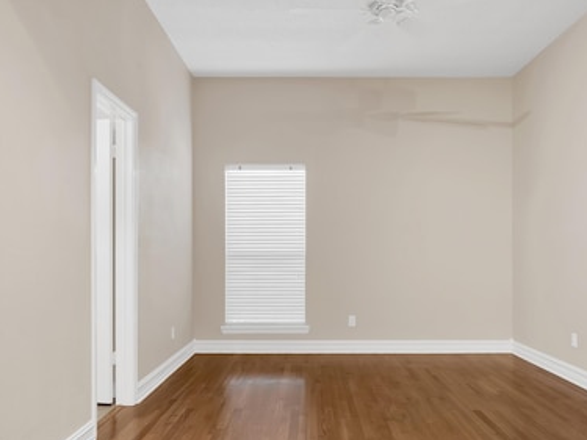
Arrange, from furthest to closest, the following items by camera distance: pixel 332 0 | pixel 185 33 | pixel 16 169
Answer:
1. pixel 185 33
2. pixel 332 0
3. pixel 16 169

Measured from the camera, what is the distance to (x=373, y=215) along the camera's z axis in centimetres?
615

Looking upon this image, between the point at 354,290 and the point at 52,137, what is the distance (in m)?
3.96

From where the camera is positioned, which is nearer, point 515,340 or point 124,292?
point 124,292

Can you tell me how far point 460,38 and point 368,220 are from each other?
2289 millimetres

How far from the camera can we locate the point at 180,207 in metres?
5.83

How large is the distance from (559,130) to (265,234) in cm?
354

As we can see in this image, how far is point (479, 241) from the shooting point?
597 centimetres

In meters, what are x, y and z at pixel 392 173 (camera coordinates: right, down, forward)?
(1.24, -0.57, 6.16)

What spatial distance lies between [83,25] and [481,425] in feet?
11.9

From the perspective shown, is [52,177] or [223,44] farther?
[223,44]

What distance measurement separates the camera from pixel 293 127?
20.9 ft

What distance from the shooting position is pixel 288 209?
632 cm

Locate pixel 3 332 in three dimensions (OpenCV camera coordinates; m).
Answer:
(-1.27, 0.51, 2.44)

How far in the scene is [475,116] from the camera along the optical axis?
6079 mm

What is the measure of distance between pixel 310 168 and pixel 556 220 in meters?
2.93

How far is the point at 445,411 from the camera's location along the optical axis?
360 cm

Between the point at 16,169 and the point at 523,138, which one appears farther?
the point at 523,138

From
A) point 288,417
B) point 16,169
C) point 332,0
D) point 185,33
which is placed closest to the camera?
point 16,169

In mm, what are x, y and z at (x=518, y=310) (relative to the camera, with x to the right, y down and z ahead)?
(2696, 1083, 5627)

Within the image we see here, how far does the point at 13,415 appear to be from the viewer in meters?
2.47

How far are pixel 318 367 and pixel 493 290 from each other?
238 centimetres

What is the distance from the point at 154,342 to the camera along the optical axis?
184 inches
